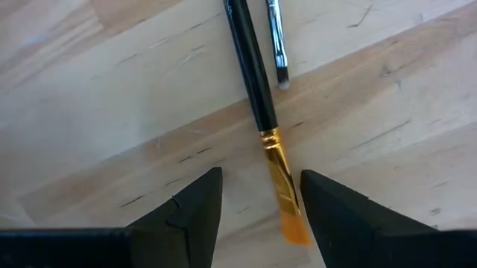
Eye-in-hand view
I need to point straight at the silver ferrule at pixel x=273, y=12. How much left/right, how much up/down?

Right: 0.2 centimeters / up: 6.8 centimeters.

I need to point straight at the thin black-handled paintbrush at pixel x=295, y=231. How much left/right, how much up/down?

Right: 1.6 centimeters / down: 2.6 centimeters.

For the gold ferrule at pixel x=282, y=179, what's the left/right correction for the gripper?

Right: 0.8 centimeters.

